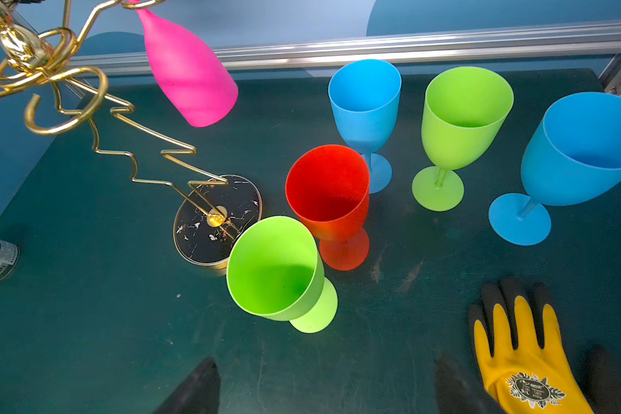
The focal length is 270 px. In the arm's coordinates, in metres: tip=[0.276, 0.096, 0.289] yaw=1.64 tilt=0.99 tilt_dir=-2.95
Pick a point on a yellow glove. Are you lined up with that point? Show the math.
Yellow glove: at (520, 357)
Going straight down, the gripper lands at: (360, 373)
Offset right in the picture: about 0.168 m
Offset up in the picture: about 0.012 m
Picture right, in the arm's axes = (cos(yaw), sin(yaw)) = (cos(1.64), sin(1.64)) = (-0.069, 0.998)
Picture up, in the arm's axes = (-sin(yaw), cos(yaw)) = (-0.998, -0.069)
Move = offset right * picture right + offset up * picture up = 0.168 * (-0.069, 0.998) + 0.012 * (-0.998, -0.069) = (-0.024, 0.167) m
New position = tip + move = (0.276, 0.096) + (-0.024, 0.167) = (0.252, 0.263) m
Length of the move = sqrt((-0.024)^2 + 0.167^2) = 0.169 m
Lined up (within 0.02 m)? 0.169 >= 0.02, so no
